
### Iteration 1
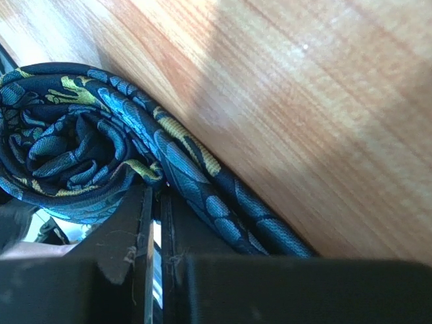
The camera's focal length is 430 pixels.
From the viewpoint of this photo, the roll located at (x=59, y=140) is 13.1 centimeters away.

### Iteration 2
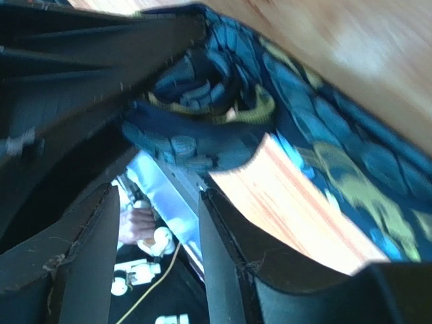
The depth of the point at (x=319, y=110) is 12.7 centimeters.
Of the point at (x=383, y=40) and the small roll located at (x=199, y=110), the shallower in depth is the point at (x=383, y=40).
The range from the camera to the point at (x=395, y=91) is 10.5 centimeters.

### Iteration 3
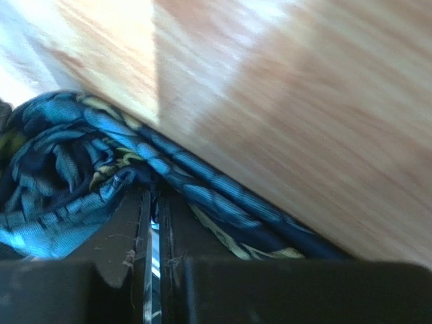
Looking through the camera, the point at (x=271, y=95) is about 6.5 centimeters away.
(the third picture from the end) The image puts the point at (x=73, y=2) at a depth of 11.7 centimeters.
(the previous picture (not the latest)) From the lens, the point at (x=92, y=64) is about 13.9 centimeters away.

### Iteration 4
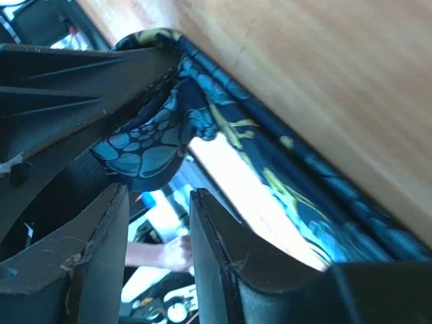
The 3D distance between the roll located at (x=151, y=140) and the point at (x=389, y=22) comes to 11.7 centimeters.

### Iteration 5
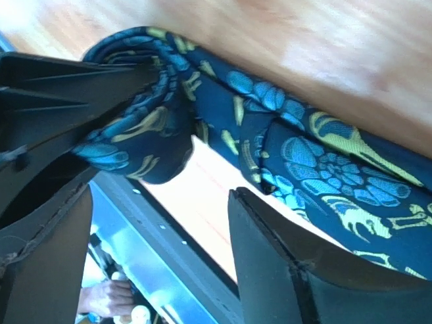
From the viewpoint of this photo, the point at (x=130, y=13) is 20.9 centimeters away.
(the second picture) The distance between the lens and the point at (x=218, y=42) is 15.0 centimeters.
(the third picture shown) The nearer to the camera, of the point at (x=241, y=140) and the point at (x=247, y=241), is the point at (x=241, y=140).

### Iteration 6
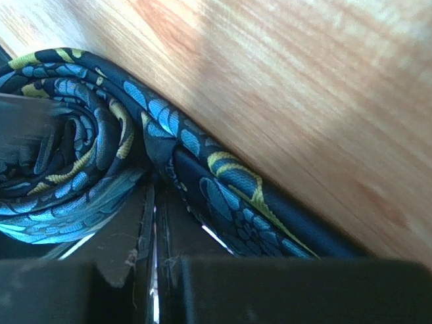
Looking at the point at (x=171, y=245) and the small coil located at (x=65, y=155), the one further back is the small coil located at (x=65, y=155).
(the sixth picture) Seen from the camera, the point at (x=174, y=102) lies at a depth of 10.9 centimeters.
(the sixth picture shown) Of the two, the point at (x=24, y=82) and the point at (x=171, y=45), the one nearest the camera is the point at (x=171, y=45).
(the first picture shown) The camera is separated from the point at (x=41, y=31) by 18.2 centimeters.
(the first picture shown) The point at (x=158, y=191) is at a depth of 12.5 centimeters.
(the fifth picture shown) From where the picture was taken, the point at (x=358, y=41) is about 12.1 centimeters away.
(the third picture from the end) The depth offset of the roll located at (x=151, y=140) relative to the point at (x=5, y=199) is 4.1 centimeters.
